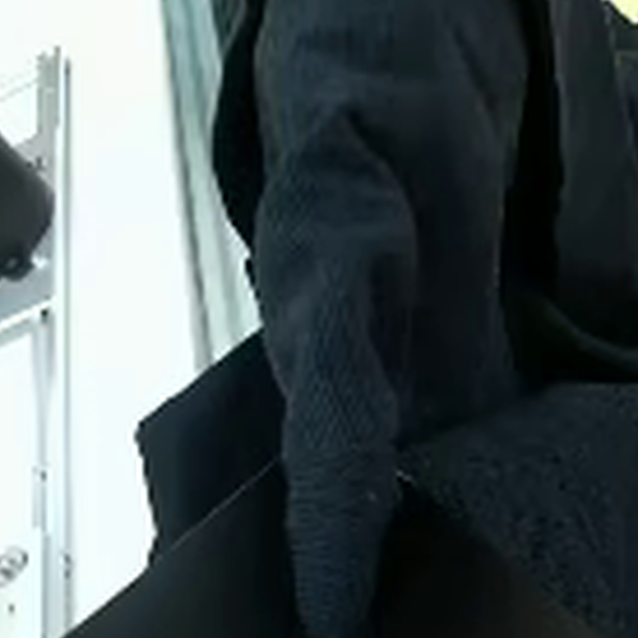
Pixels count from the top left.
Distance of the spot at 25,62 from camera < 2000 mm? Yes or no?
Yes
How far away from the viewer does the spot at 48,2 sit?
Approx. 963 mm
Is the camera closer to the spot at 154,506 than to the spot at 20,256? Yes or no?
Yes
